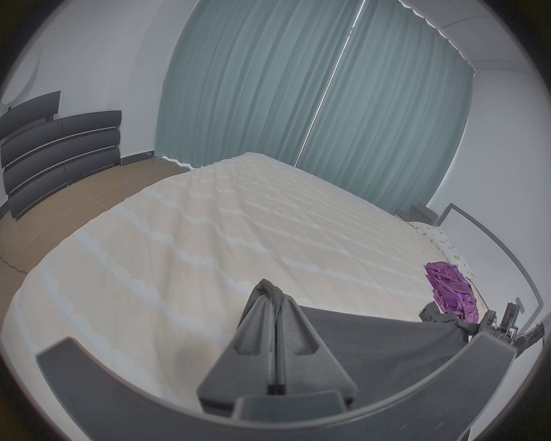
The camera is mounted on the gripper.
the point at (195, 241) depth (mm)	213
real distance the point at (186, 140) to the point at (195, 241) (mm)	1720
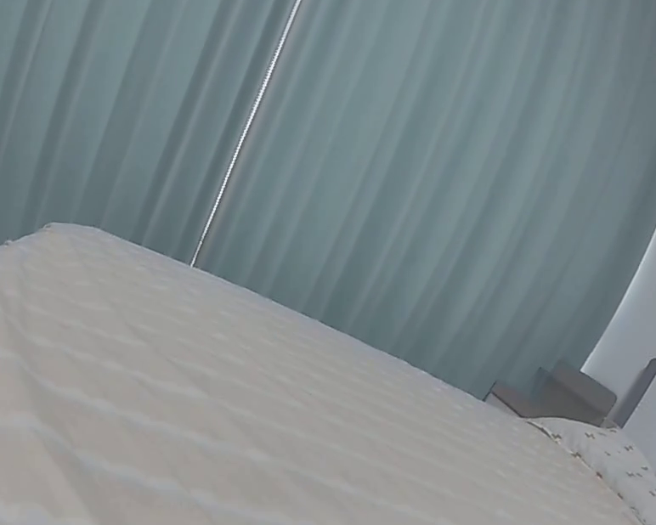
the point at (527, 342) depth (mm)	1903
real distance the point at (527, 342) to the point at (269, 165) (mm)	1262
